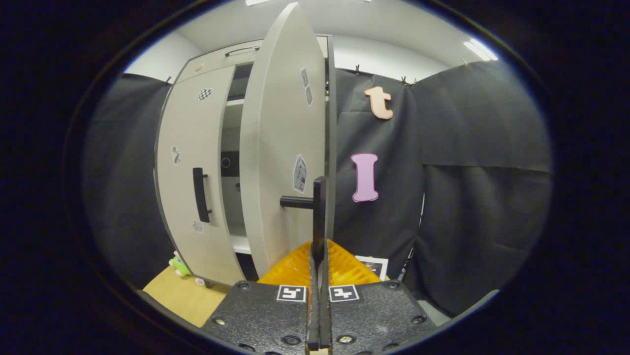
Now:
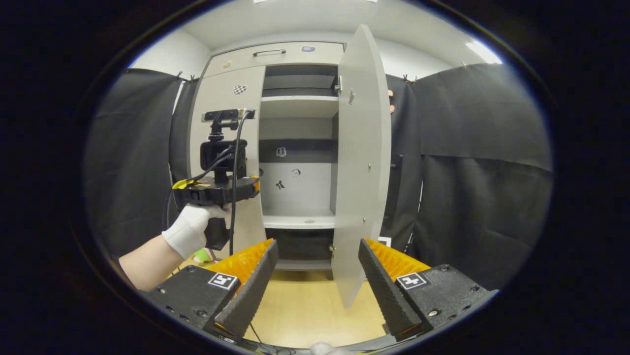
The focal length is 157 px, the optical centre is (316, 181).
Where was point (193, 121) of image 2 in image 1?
[161, 130]
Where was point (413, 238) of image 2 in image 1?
[413, 254]
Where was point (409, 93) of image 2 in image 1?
[408, 96]
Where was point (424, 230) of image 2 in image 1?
[425, 246]
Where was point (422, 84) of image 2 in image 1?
[422, 86]
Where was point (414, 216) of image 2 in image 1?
[415, 231]
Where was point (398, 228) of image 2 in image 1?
[398, 244]
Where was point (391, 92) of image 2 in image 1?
[388, 96]
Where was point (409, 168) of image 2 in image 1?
[410, 180]
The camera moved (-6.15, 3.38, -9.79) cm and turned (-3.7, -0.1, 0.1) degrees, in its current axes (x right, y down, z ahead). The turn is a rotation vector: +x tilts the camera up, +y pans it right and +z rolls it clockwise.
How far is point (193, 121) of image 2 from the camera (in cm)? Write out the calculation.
In image 1: (161, 130)
Lens distortion: too large to triangulate
Depth ≈ 34.9 cm
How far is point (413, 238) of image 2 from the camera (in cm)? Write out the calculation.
In image 1: (413, 254)
Lens distortion: too large to triangulate
Depth ≈ 107.1 cm
